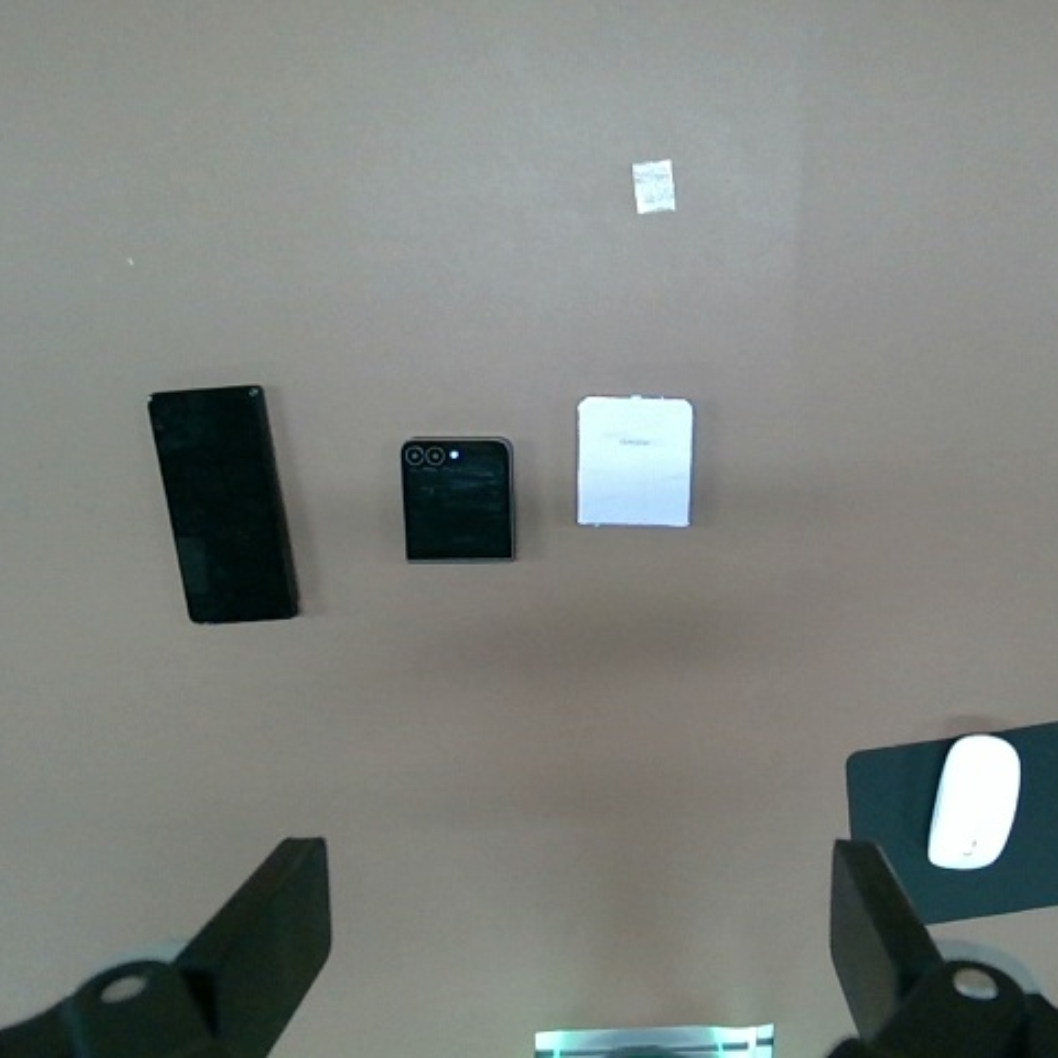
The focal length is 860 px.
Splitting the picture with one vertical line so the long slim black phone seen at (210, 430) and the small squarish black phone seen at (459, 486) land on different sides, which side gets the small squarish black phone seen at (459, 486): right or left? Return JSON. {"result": "right"}
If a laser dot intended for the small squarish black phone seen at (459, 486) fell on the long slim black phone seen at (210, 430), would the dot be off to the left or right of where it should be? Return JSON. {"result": "left"}
